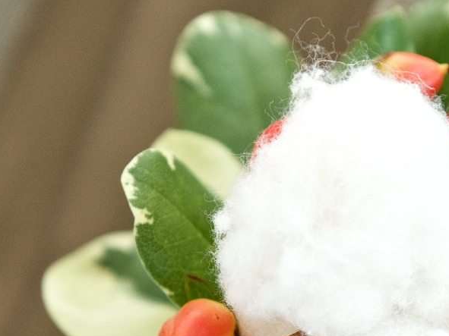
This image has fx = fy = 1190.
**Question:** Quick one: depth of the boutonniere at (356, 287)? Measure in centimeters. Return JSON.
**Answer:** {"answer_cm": 20.2}

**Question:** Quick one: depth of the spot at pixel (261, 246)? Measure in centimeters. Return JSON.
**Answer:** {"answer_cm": 20.6}

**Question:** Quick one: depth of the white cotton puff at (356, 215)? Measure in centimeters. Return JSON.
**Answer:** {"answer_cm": 20.0}

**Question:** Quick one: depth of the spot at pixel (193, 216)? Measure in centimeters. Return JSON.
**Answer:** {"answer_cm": 23.1}

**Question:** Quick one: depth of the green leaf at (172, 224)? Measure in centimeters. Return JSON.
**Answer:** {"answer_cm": 22.7}

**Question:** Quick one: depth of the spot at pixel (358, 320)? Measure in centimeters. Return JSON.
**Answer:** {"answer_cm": 20.4}

